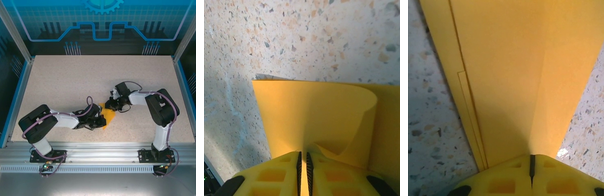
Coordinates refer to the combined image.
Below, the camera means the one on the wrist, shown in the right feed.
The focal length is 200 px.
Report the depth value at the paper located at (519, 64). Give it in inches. roughly 3.2 in
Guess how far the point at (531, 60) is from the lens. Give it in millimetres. roughly 84 mm
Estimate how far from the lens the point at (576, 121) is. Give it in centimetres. roughly 11.0 cm
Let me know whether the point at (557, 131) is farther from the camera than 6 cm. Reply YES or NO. YES
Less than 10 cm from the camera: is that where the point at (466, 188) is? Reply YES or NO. YES
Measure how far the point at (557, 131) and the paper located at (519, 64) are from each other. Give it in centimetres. roughly 4.4 cm
